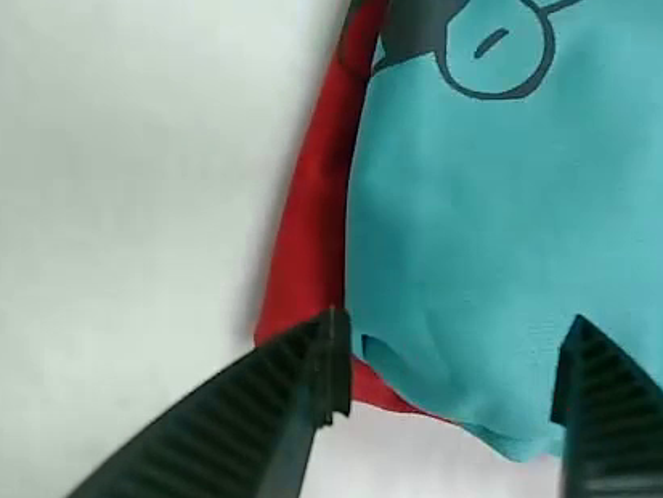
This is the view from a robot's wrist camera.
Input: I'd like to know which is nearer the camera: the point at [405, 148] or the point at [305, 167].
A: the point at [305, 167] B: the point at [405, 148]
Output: B
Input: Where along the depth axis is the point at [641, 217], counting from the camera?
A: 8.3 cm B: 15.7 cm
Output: B
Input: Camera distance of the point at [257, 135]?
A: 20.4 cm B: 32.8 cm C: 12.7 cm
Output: A
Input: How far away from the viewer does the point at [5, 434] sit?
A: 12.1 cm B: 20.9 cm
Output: B
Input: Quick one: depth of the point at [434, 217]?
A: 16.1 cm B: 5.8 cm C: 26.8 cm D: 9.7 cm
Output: A
